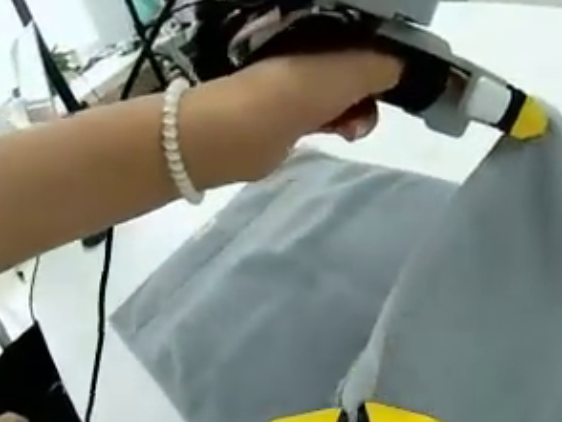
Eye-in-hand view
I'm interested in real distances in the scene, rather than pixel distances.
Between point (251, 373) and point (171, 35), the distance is 230.3 centimeters.
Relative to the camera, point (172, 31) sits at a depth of 223.8 centimeters.
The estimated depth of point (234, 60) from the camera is 17.6 centimeters.
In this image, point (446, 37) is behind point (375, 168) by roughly 26.7 centimeters.
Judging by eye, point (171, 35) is 218.8 centimeters from the camera.
